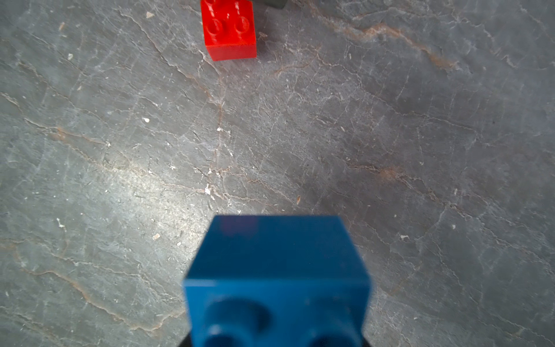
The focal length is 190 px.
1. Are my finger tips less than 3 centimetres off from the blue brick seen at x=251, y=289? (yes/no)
no
